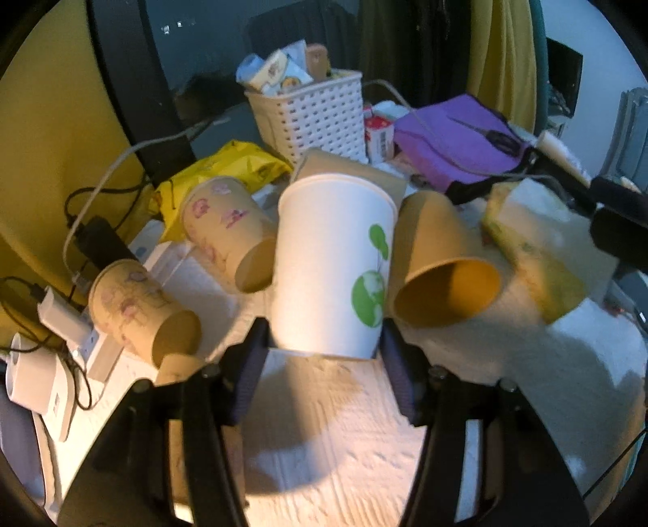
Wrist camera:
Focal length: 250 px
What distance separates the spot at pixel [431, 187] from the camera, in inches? Roughly 9.4 in
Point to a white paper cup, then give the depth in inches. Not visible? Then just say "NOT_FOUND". [330, 264], 4.0 in
